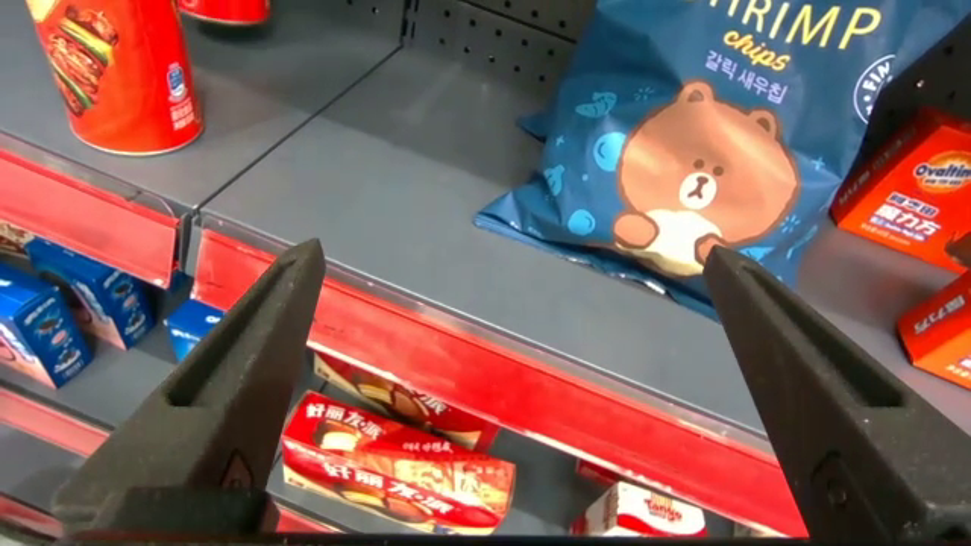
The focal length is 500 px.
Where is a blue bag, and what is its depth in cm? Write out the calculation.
Position in the image: (703, 123)
Edges: (586, 30), (838, 182)
Span in pixels = √((838 − 586)² + (182 − 30)²) = 294 px
Physical span ≈ 15.8 cm
Depth = focal length × physical span / span in pixels = 500 × 15.8 / 294 = 26.9 cm
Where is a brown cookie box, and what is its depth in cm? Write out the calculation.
Position in the image: (389, 396)
Edges: (314, 366), (492, 440)
Span in pixels = √((492 − 314)² + (440 − 366)²) = 193 px
Physical span ≈ 24.7 cm
Depth = focal length × physical span / span in pixels = 500 × 24.7 / 193 = 64.0 cm
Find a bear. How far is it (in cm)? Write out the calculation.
Position in the image: (706, 169)
Edges: (665, 271), (738, 110)
Span in pixels = √((738 − 665)² + (271 − 110)²) = 177 px
Physical span ≈ 9.7 cm
Depth = focal length × physical span / span in pixels = 500 × 9.7 / 177 = 27.4 cm
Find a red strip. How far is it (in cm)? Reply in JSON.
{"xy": [510, 389], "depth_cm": 26.1}
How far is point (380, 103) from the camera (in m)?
0.394
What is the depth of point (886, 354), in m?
0.331
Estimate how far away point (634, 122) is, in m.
0.272
